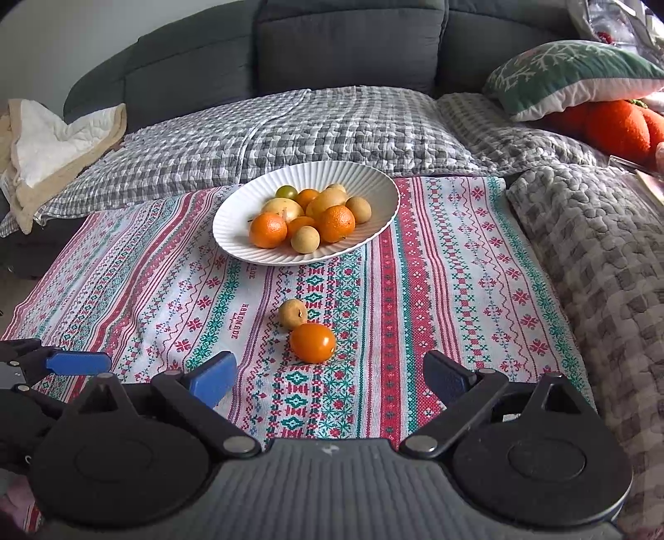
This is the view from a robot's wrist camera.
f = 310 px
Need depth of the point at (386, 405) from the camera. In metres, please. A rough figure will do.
That's 0.20 metres.
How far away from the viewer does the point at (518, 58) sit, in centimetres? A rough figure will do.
39 centimetres or so.
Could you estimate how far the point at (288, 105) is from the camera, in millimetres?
661 millimetres or so.
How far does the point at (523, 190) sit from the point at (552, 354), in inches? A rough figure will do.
Estimated: 9 inches.
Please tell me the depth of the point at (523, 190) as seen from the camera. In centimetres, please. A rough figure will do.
It's about 31 centimetres away.
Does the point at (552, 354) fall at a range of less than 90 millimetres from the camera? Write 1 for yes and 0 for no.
0
